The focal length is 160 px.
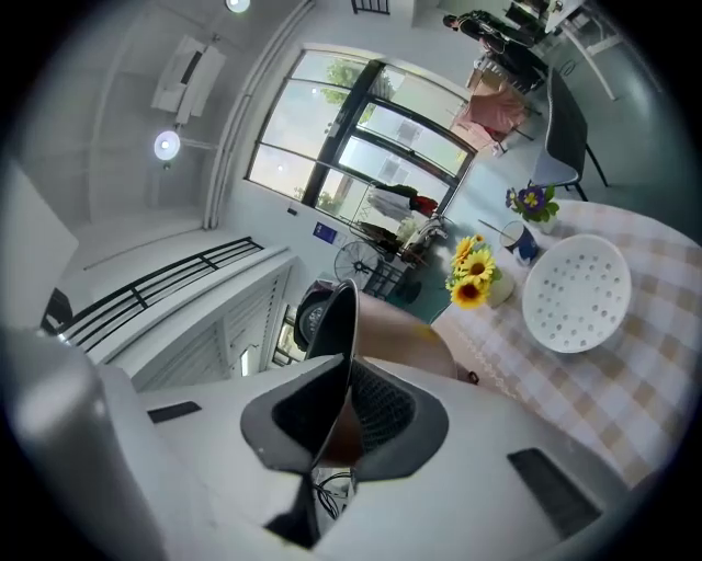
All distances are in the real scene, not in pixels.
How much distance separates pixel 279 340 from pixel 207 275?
155.62 inches

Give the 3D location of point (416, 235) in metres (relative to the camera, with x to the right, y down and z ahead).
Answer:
(1.186, -0.775, 2.852)

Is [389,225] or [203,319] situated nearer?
[203,319]

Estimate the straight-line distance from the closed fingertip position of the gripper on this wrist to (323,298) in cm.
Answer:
22.9

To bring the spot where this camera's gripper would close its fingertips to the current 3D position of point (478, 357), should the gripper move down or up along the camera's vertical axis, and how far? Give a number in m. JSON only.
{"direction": "down", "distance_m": 0.156}

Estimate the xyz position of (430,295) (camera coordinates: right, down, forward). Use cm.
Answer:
(109.4, 24.5, 214.8)

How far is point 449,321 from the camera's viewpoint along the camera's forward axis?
1.755 feet

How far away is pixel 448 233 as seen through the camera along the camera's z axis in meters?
2.381

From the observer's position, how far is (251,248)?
333.6 centimetres

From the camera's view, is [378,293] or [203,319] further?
[378,293]

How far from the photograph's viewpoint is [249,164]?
10.178 ft

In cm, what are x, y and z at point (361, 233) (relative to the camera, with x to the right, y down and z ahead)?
(20.1, -84.3, 313.4)

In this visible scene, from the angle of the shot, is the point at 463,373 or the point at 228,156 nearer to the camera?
the point at 463,373

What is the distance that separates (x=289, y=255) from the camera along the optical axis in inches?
132.44

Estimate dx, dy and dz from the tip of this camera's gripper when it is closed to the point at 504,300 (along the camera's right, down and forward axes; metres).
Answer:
(0.410, 0.008, 0.237)

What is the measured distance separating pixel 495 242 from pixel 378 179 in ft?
7.896

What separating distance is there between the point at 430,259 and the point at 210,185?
472.8 centimetres

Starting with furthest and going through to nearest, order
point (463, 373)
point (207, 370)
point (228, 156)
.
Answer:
point (228, 156) > point (207, 370) > point (463, 373)

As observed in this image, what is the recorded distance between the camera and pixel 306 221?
3.226m

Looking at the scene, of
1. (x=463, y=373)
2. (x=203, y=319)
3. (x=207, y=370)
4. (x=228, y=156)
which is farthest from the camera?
(x=228, y=156)

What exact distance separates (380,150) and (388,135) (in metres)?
0.356

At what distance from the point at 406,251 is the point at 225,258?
3359 millimetres

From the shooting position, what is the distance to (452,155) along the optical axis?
8.006 ft

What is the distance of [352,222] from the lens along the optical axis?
3147 millimetres

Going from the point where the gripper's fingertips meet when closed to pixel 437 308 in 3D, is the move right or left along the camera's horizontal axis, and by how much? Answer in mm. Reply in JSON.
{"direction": "right", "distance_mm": 1051}

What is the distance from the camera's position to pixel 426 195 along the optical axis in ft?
9.382

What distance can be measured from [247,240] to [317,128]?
9.412ft
